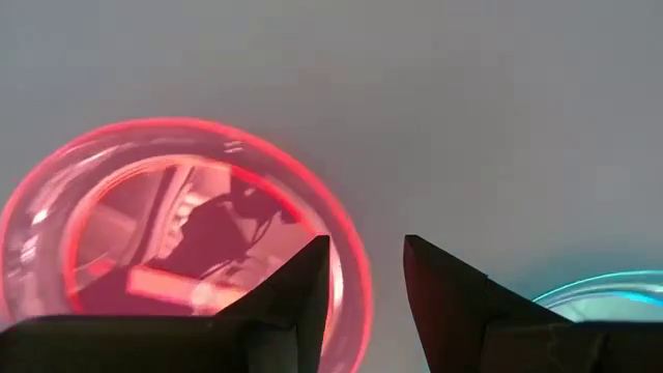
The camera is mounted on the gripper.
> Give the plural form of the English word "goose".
Geese
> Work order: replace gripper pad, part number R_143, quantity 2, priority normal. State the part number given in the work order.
R_143
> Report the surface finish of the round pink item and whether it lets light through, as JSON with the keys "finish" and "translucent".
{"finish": "glossy", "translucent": true}
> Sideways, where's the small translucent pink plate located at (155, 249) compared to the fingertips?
8.4 centimeters to the left
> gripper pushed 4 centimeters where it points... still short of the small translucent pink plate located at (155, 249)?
no
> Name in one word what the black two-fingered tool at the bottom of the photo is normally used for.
Gripping
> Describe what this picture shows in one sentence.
A dark two-fingered gripper is held above a plain grey surface, with a round translucent pink dish on the left and part of a translucent blue one at the right edge.
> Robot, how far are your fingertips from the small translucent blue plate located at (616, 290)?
13.3 centimeters
